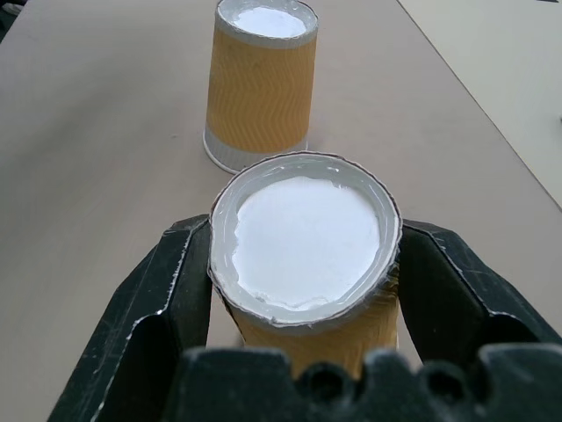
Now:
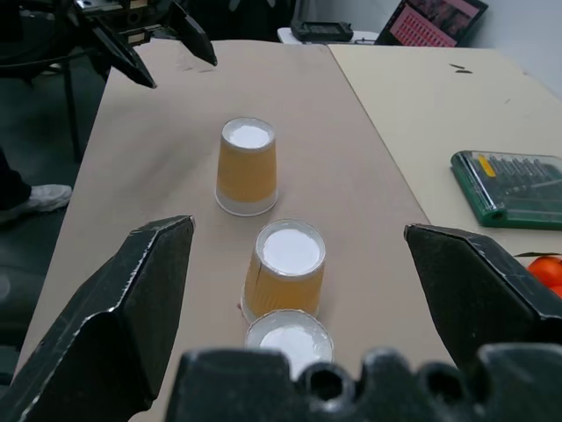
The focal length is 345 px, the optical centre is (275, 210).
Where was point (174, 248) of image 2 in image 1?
on the gripper
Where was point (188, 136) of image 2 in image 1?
[166, 56]
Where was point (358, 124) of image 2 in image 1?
[413, 56]
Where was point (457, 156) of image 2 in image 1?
out of view
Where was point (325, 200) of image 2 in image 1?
[379, 158]
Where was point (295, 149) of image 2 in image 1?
[328, 83]
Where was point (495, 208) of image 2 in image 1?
out of view
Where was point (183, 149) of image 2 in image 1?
[156, 72]
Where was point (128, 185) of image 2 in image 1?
[60, 121]
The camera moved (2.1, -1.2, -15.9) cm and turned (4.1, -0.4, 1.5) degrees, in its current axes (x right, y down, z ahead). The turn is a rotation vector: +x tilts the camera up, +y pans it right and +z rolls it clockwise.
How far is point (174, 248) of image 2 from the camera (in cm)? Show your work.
In image 1: it moves with the camera, so can't triangulate
Depth ≈ 8.3 cm
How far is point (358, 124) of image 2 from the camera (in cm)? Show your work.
In image 1: (413, 56)
Lens distortion: small
Without the rotation = (413, 56) rotated by (-4.1, 0.4, -1.5) degrees = (408, 81)
Parallax in x = 408 - 358 = 50 px
Pixels from centre = 408 - 275 = 133 px
Depth = (focal length * move right - pixels from centre * move ahead) / parallax = (345 * 2.1 - 133 * (-15.9)) / 50 = (724.5 - (-2114.7)) / 50 = 2839.2 / 50 = 56.8 cm
